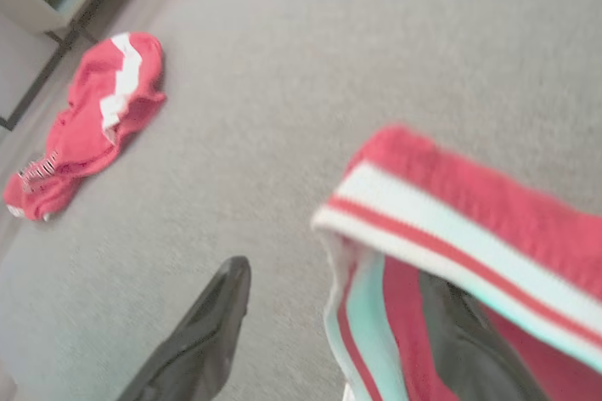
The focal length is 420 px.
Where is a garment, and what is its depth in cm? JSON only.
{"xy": [113, 95], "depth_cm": 41.9}
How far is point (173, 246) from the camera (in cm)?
29.3
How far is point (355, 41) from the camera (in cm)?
27.4
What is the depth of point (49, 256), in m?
0.40
